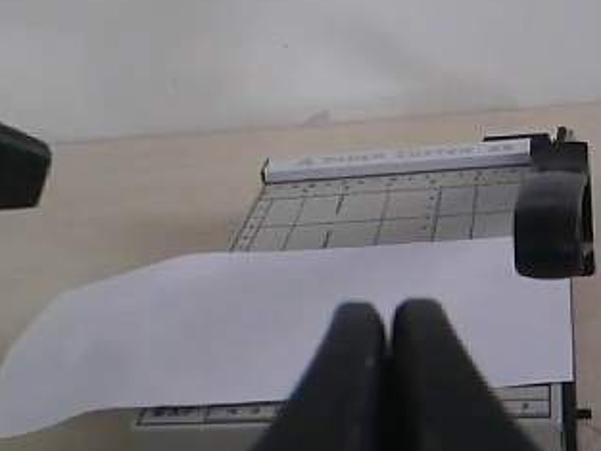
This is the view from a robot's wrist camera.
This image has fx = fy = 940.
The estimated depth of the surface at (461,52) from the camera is 666mm.
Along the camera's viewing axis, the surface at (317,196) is 553mm out.
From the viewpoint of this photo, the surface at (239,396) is 413mm away.
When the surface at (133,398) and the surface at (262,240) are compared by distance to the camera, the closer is the surface at (133,398).
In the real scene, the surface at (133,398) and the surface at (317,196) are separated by 172mm, point to point.
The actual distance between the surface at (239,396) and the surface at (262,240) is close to 126mm.
